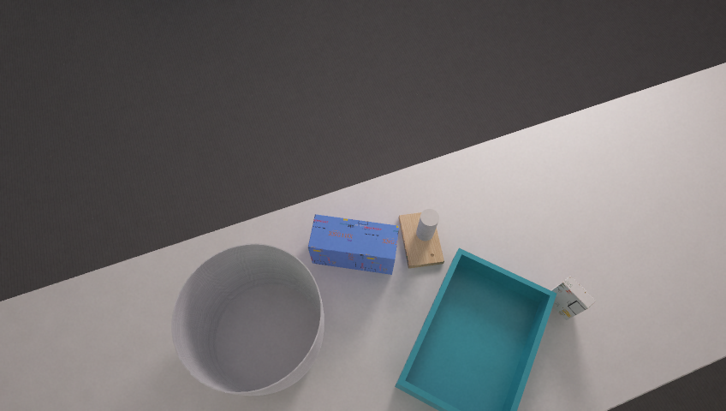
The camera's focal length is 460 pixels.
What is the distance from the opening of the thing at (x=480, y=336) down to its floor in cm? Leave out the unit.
4.9

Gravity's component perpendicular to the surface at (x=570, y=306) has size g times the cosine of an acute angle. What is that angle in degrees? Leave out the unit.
90

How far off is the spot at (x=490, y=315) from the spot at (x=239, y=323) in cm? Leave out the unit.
42.1

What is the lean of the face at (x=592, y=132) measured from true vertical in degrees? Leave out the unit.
90

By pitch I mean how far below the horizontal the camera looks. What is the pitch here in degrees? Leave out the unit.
64

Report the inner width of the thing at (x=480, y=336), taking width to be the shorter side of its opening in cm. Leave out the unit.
15.3

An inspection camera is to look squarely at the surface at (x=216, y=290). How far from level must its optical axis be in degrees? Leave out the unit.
5

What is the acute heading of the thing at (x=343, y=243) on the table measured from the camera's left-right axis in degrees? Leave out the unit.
8

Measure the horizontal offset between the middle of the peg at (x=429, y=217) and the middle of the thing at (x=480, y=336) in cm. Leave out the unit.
20.4

